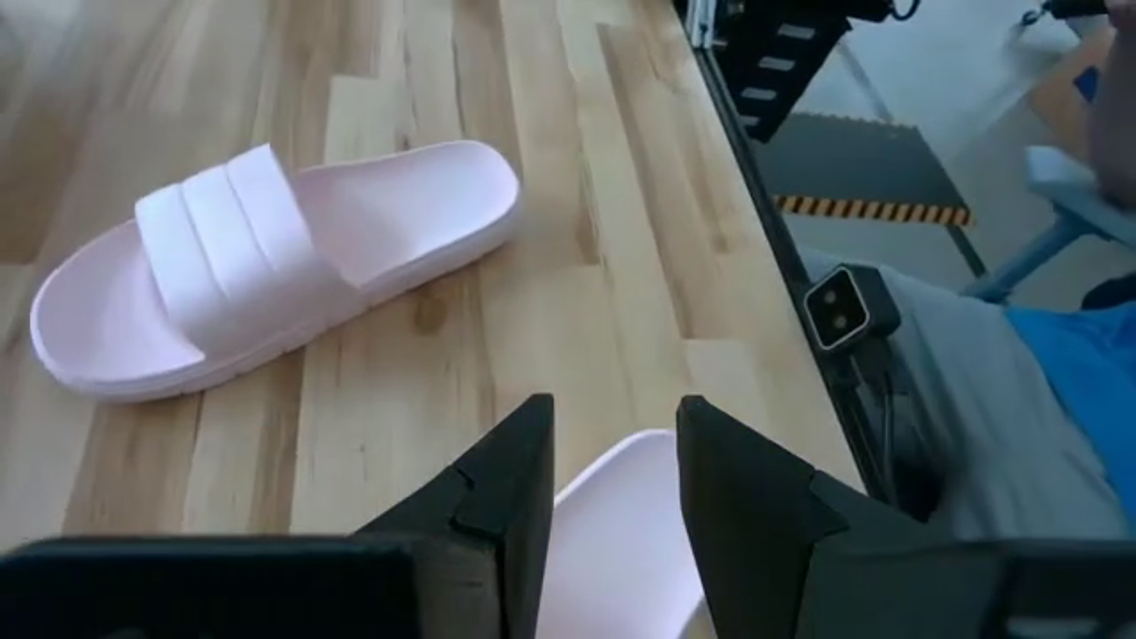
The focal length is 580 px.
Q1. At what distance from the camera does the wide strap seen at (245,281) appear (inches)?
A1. It's roughly 10.4 inches from the lens.

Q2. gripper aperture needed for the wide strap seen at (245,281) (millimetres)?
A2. 70 millimetres wide.

